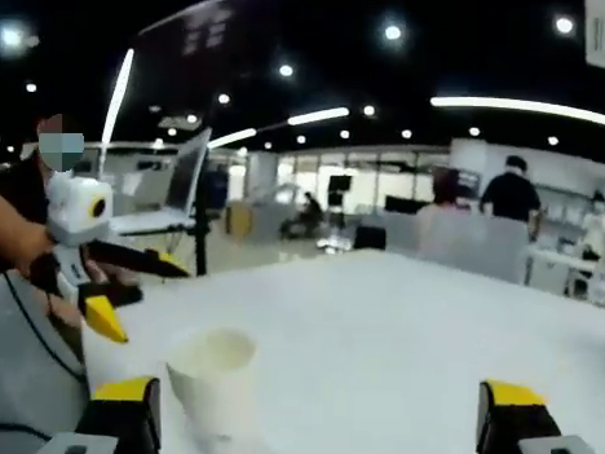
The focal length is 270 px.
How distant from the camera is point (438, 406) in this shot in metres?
0.242

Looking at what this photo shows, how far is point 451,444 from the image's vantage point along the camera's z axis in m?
0.180

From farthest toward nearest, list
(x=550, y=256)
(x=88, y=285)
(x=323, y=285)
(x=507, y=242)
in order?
(x=550, y=256)
(x=507, y=242)
(x=323, y=285)
(x=88, y=285)

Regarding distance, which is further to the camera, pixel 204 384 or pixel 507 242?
pixel 507 242

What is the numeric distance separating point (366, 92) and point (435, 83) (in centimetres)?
110.5

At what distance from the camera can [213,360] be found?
188 mm

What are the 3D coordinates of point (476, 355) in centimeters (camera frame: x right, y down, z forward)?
(29.2, 20.7, 35.5)

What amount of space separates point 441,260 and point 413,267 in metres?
0.208

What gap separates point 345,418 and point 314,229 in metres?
6.010

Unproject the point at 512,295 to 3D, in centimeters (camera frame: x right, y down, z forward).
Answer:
(68.3, 20.0, 68.0)

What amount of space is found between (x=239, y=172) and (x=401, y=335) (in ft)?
19.727

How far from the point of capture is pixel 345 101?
4335mm

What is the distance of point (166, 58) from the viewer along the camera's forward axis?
66.3 cm

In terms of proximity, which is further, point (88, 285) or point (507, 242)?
point (507, 242)

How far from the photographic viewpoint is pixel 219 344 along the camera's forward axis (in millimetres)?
201

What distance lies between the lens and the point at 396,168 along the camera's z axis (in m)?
5.791

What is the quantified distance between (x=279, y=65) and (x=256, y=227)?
3348 mm

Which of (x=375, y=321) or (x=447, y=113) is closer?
(x=375, y=321)

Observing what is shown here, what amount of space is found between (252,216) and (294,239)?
3.511ft

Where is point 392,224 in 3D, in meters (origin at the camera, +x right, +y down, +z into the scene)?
(0.804, -0.035, 2.377)

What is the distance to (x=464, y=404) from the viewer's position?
0.240 metres

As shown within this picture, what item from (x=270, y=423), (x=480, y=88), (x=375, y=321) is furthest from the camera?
(x=480, y=88)

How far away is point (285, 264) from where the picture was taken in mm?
894
